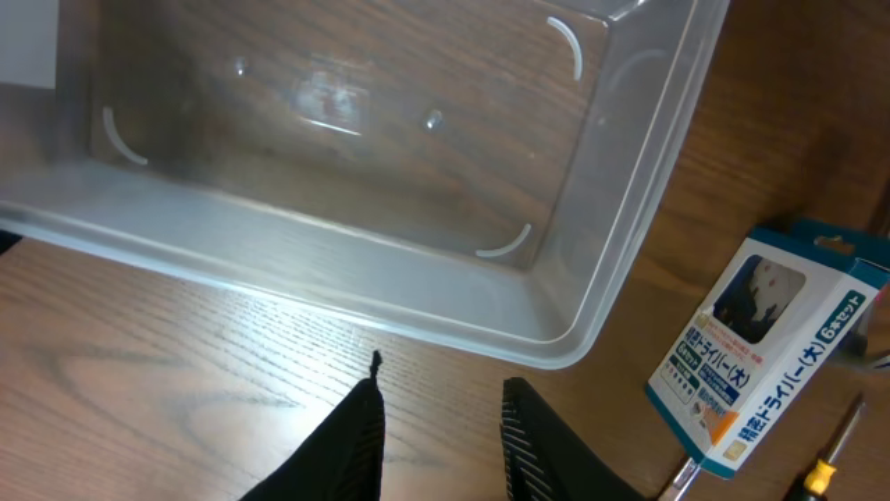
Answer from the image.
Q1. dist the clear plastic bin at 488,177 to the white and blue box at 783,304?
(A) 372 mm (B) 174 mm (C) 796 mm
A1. B

